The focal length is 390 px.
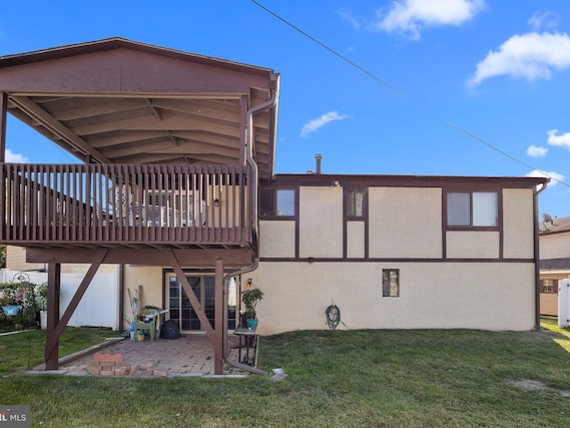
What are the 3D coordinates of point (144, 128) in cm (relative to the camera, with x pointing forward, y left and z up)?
(781, 280, 170)

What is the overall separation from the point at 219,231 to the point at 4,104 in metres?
3.84

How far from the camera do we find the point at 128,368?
6.23 meters

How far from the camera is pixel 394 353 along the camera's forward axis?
8.21 metres

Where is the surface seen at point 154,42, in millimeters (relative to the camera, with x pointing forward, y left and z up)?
(6068, 2021, 2657)

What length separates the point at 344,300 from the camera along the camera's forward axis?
10851 millimetres

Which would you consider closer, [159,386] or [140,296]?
[159,386]

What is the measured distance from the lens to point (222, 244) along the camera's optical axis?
5.92 m

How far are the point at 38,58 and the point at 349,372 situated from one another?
7039 millimetres

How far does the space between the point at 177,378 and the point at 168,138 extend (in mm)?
5220

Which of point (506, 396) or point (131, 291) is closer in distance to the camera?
point (506, 396)

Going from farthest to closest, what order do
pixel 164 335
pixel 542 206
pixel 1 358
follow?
pixel 542 206 > pixel 164 335 > pixel 1 358

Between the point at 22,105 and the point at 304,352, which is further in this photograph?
the point at 304,352

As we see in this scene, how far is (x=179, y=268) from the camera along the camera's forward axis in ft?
20.9

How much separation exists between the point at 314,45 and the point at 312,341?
7.34 m

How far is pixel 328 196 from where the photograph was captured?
11043mm

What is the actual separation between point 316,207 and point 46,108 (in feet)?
22.2

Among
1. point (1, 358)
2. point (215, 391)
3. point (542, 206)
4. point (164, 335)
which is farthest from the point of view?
point (542, 206)

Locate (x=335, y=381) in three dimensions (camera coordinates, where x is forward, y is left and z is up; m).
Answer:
(6.19, -0.79, -2.64)

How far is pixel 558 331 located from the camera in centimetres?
1131

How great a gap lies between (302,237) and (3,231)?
696 centimetres

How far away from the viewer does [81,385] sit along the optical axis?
18.4ft

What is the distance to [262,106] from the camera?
6.05 metres
